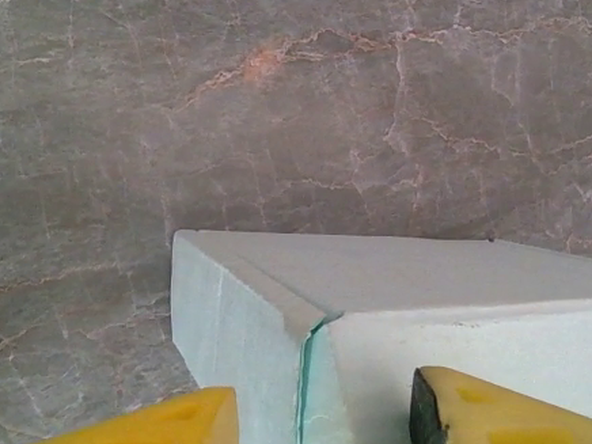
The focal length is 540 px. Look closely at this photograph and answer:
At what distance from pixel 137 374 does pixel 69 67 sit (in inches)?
4.13

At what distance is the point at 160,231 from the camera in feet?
0.610

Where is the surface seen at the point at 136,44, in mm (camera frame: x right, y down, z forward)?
(-52, -58, 174)

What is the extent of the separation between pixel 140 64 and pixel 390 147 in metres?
0.104

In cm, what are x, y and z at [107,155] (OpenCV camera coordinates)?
(-6.1, -2.2, 17.5)

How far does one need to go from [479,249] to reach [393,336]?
12.5cm

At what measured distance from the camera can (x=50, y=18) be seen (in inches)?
6.38

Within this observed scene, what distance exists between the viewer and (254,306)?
4.64 inches

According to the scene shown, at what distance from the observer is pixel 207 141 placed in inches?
7.42

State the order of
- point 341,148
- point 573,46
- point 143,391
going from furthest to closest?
point 573,46, point 341,148, point 143,391

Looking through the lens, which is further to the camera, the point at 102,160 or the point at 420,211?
the point at 420,211

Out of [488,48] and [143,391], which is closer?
[143,391]

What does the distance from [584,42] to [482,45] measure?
0.235 feet

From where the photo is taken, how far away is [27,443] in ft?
0.581

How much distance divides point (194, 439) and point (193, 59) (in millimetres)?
142

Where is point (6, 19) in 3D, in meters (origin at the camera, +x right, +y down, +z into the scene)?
(-0.085, -0.060, 0.157)

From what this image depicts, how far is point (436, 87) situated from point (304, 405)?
0.172 metres

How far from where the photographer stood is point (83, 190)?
0.568 ft

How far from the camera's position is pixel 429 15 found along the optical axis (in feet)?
0.727

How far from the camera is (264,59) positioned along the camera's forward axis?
0.193 meters

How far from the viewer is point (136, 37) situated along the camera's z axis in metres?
0.173

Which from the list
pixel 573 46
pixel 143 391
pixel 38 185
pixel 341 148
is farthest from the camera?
pixel 573 46
